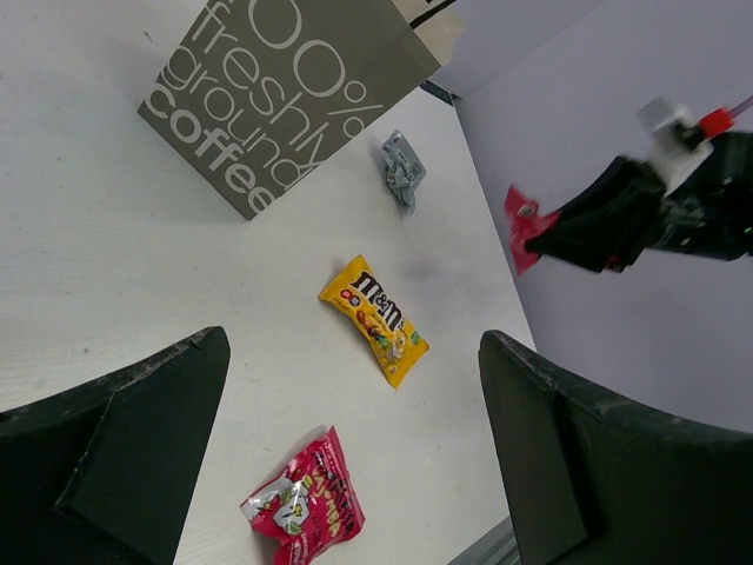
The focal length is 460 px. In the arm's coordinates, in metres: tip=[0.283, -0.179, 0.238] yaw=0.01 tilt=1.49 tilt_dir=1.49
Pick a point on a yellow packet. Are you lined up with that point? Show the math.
Yellow packet: at (357, 294)
Going straight down, the gripper lands at: (102, 448)
Error right in the picture ~ 0.178 m
Error up in the picture ~ 0.172 m
Picture right, in the arm's axes = (cos(yaw), sin(yaw)) = (cos(0.01), sin(0.01)) = (1.000, 0.010)
Picture up, in the arm's axes = (-sin(yaw), cos(yaw)) = (-0.010, 1.000)
Move = error right * picture right + error up * picture up = 0.178 * (1.000, 0.010) + 0.172 * (-0.010, 1.000) = (0.176, 0.174) m
Target = tip + move = (0.283, -0.179) + (0.176, 0.174) = (0.459, -0.005) m
Length of the move = sqrt(0.176**2 + 0.174**2) = 0.247 m
Lined up (within 0.02 m)? 0.247 >= 0.02, so no
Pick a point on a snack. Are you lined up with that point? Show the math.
Snack: at (307, 506)
Going straight down, the gripper lands at: (102, 448)
Error right in the picture ~ 0.147 m
Error up in the picture ~ -0.020 m
Picture right, in the arm's axes = (cos(yaw), sin(yaw)) = (cos(0.01), sin(0.01)) = (1.000, 0.010)
Picture up, in the arm's axes = (-sin(yaw), cos(yaw)) = (-0.010, 1.000)
Move = error right * picture right + error up * picture up = 0.147 * (1.000, 0.010) + (-0.020) * (-0.010, 1.000) = (0.147, -0.019) m
Target = tip + move = (0.283, -0.179) + (0.147, -0.019) = (0.430, -0.198) m
Length of the move = sqrt(0.147**2 + (-0.019)**2) = 0.148 m
Lined up (within 0.02 m)? 0.148 >= 0.02, so no
